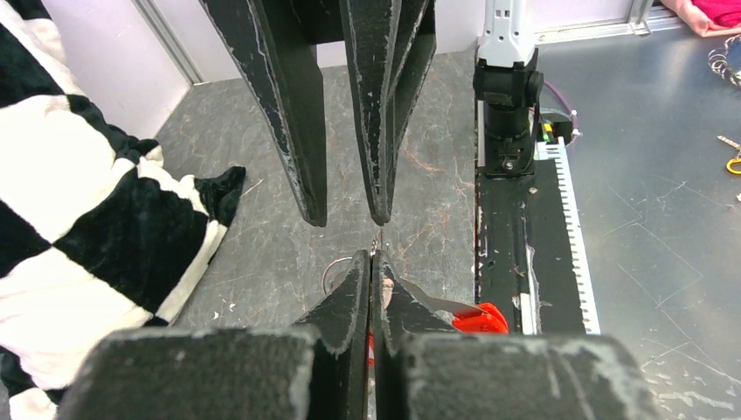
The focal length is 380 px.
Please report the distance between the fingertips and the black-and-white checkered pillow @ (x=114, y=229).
About 438 mm.
